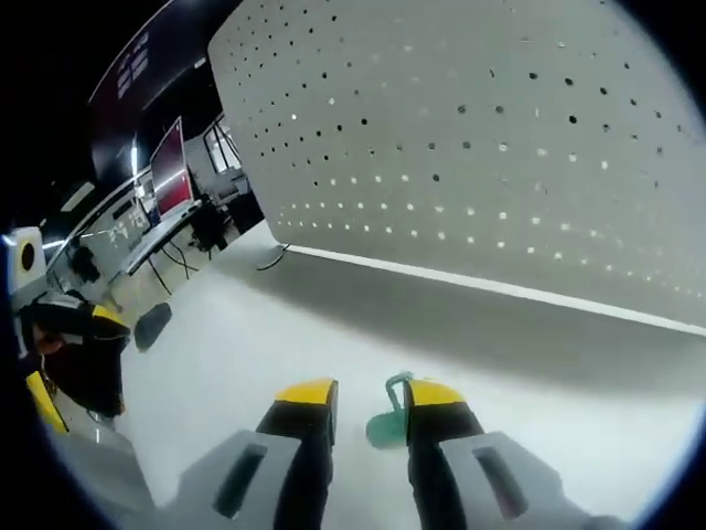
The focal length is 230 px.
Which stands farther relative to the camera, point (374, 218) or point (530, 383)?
point (374, 218)

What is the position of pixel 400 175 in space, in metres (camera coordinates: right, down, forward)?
(0.027, -0.077, 0.173)

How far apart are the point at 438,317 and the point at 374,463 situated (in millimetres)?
125

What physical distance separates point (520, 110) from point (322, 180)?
18.7 cm

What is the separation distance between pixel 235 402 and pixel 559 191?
298 mm

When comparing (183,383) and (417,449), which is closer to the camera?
(417,449)

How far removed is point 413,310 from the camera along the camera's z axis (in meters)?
0.200

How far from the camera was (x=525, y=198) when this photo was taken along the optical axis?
0.128 meters

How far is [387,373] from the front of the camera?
6.23 inches

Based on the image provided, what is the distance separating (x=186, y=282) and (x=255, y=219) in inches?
83.85

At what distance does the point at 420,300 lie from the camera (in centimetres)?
20.7

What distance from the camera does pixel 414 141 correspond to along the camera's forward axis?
14.9cm

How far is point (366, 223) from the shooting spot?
0.228 metres

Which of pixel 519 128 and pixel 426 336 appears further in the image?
pixel 426 336

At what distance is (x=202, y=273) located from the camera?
1.255ft

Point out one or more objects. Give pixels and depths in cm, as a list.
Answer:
- green hook [388, 416]: 12.9 cm
- pegboard [496, 144]: 11.8 cm

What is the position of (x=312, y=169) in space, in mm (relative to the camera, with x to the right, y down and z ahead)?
(-55, -104, 217)

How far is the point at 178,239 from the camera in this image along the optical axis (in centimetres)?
296.9
